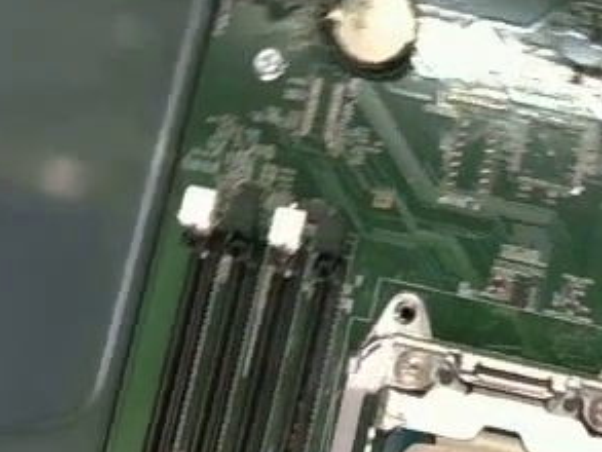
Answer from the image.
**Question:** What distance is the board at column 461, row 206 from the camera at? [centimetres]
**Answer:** 19.7

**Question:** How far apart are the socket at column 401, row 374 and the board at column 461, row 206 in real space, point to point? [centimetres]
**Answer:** 4.4

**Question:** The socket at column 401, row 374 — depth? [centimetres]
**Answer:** 18.8

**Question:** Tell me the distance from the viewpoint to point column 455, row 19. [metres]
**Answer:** 0.203

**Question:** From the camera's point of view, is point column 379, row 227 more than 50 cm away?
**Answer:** No.

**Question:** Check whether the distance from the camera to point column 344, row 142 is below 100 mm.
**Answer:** No.

